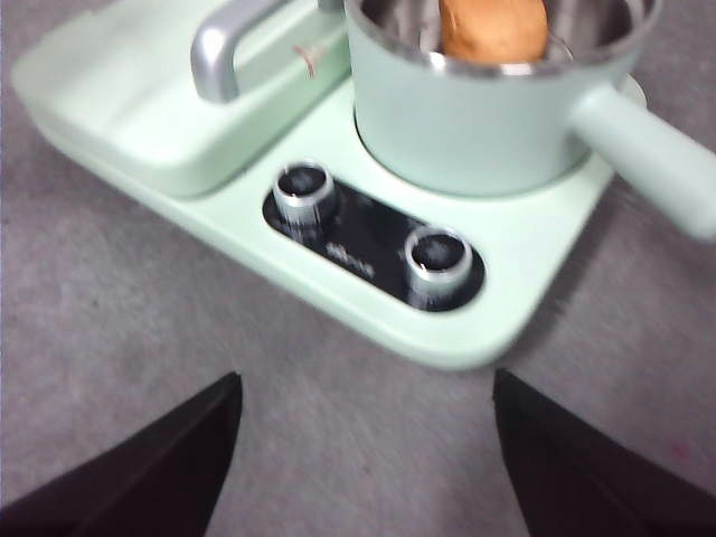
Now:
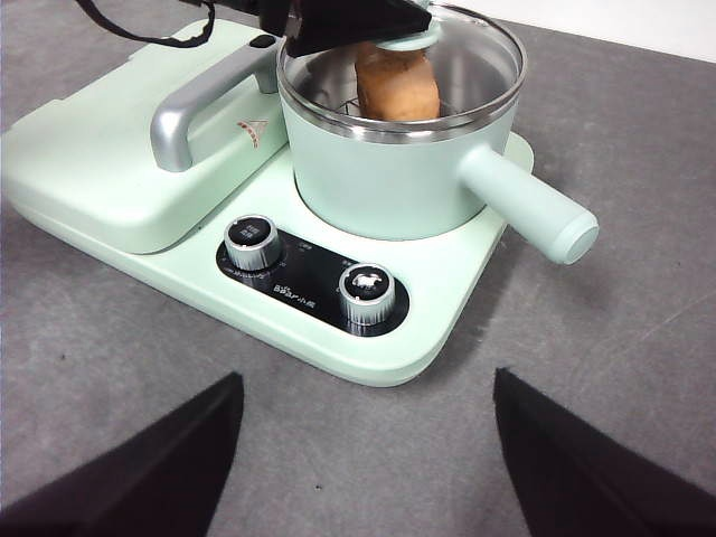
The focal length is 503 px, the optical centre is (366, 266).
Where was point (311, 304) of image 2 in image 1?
[369, 269]
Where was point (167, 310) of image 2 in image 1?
[207, 259]
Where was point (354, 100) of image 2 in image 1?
[431, 24]
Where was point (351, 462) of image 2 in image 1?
[404, 448]
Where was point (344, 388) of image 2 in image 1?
[398, 363]
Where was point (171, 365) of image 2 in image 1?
[210, 321]
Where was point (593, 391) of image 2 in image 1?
[691, 389]
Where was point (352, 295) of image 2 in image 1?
[418, 263]
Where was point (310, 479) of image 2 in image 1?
[357, 460]
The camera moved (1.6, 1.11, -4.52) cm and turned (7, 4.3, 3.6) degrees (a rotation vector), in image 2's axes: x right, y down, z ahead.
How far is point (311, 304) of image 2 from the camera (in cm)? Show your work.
In image 1: (369, 269)
Lens distortion: small
Corrected for the turn = (369, 269) rotated by (-7, -4.3, -3.6) degrees = (333, 332)
Parallax in y = 332 - 304 = 28 px
Pixels from centre = 332 - 266 = 66 px
Depth = (focal length × move down - pixels from centre × move ahead) / parallax = (503 × 1.11 - 66 × (-4.52)) / 28 = (558.33 - (-298.32)) / 28 = 856.65 / 28 = 30.6 cm
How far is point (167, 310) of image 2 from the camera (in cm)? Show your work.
In image 1: (207, 259)
Lens distortion: small
Corrected for the turn = (207, 259) rotated by (-7, -4.3, -3.6) degrees = (165, 333)
Parallax in y = 333 - 310 = 23 px
Pixels from centre = 333 - 266 = 67 px
Depth = (focal length × move down - pixels from centre × move ahead) / parallax = (503 × 1.11 - 67 × (-4.52)) / 23 = (558.33 - (-302.84)) / 23 = 861.17 / 23 = 37.4 cm
